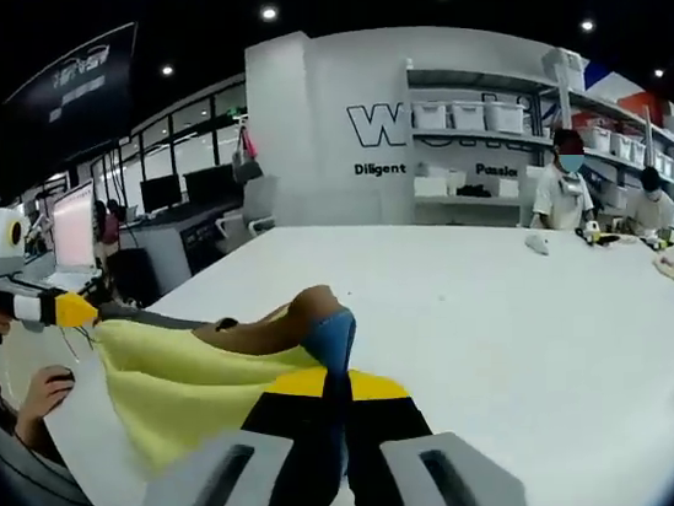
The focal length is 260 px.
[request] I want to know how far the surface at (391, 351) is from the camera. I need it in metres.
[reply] ~0.38 metres.
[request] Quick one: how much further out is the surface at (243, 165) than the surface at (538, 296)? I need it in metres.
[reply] ~1.98 metres.
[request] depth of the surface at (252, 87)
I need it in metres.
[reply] ~2.30 metres.
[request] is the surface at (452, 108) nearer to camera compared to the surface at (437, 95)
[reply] Yes.
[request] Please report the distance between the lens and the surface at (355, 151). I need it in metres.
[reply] ~2.58 metres.
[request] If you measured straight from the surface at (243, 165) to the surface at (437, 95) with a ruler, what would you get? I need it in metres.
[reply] ~2.15 metres.
